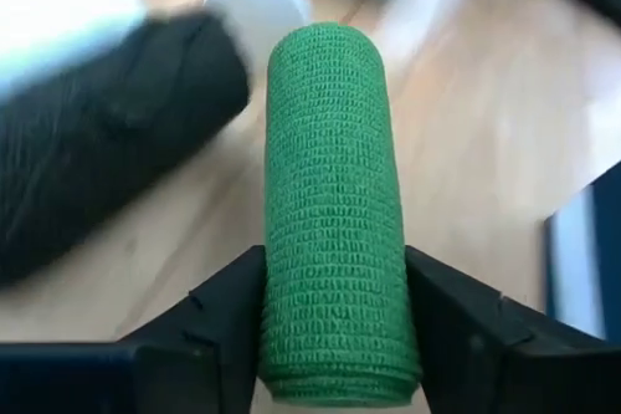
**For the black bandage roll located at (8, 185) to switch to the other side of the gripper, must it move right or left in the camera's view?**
right

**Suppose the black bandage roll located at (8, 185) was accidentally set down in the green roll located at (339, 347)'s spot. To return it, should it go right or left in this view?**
left

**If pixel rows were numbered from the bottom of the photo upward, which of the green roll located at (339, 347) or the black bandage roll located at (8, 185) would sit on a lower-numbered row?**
the green roll

